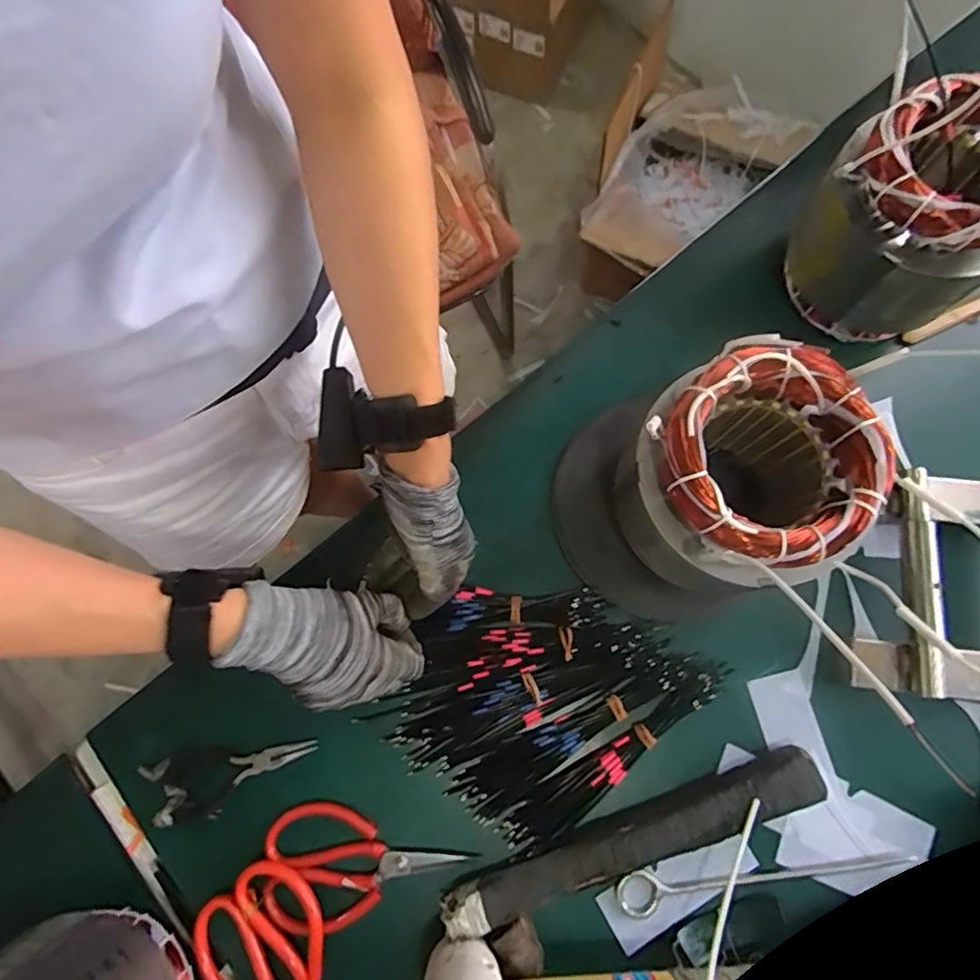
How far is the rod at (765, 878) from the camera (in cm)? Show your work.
Opposite edges: (623, 912), (914, 855)
Actual size: about 22.3 cm
Apparent size = sqrt((914 - 623)^2 + (912 - 855)^2) = 297 px
Focal length: about 580 px
Distance = focal length * actual size / apparent size = 580 * 22.3 / 297 = 43.5 cm
